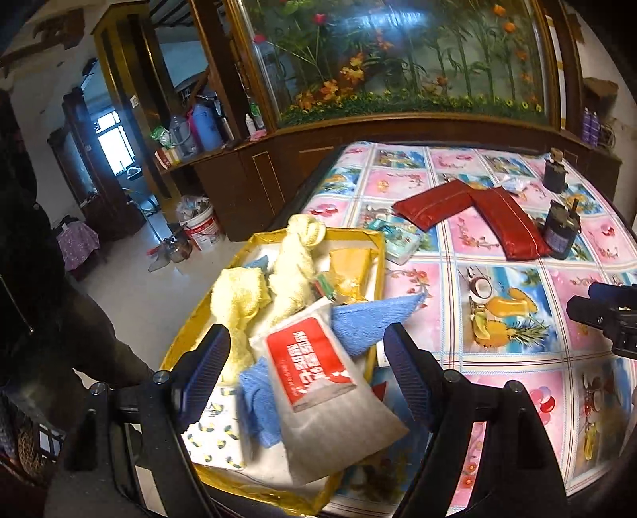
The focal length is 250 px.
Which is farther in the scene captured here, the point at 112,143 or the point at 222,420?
the point at 112,143

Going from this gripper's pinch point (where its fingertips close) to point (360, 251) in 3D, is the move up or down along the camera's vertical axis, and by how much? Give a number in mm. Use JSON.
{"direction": "up", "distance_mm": 47}

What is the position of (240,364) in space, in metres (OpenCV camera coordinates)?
(-0.058, 0.092, 0.199)

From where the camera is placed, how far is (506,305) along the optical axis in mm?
203

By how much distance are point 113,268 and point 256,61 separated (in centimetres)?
276.1

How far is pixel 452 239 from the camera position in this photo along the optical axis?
0.302m

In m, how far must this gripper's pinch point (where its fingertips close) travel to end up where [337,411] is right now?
0.057

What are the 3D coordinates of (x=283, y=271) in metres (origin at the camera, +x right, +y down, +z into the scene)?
(-0.025, 0.012, 0.273)

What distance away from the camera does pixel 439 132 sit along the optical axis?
1.048 metres

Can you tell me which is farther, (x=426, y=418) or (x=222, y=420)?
(x=222, y=420)

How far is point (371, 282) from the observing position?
0.267 metres

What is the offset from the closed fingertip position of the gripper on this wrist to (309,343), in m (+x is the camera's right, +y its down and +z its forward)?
(0.002, 0.020, 0.027)

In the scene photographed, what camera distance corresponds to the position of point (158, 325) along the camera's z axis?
143.0 centimetres

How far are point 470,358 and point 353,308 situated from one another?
129mm

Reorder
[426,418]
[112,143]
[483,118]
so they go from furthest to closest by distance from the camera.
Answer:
[112,143] → [483,118] → [426,418]

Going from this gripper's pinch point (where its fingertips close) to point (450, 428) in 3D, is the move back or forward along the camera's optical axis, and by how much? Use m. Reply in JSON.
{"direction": "back", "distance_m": 0.084}

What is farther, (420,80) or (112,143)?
(112,143)

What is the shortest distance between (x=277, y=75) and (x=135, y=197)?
10.872ft

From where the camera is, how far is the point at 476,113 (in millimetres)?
914

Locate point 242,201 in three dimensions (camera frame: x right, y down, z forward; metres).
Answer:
(-0.443, -0.414, 1.628)

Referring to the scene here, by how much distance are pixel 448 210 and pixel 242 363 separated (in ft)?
1.156

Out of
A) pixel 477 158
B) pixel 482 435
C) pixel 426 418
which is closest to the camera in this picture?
pixel 426 418

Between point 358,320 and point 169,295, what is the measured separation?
1824mm

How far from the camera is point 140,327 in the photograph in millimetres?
1462

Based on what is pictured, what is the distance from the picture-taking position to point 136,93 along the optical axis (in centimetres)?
125.4

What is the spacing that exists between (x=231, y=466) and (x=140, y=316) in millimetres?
1883

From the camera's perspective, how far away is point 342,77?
106.3 cm
